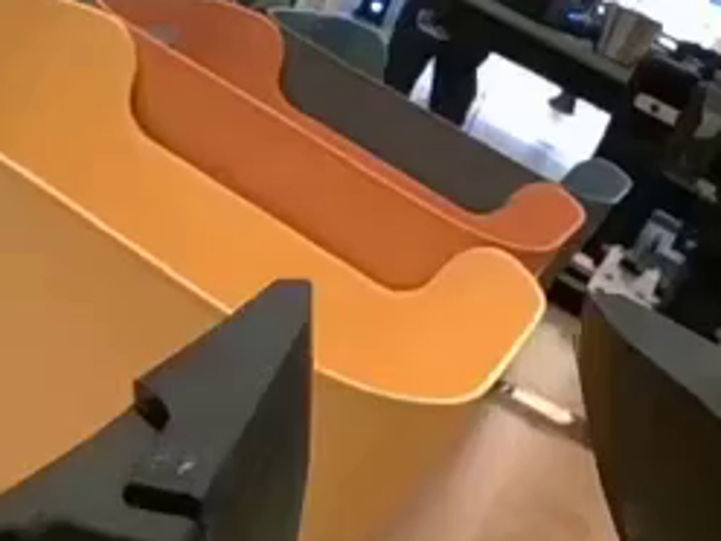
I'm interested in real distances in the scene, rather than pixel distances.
| the point at 204,213 to the point at 446,513 straight line | 6.9 inches |
| the point at 705,234 compared to the point at 423,365, nearer | the point at 423,365 |
| camera-to-point at 341,79 distance | 24.2 inches |
| viewer distance to the point at 204,213 | 17.9 inches |
| dist the point at 705,234 to the point at 65,423 | 21.3 inches |
| the point at 446,513 camera range | 16.4 inches |
| depth of the point at 47,68 | 17.4 inches |
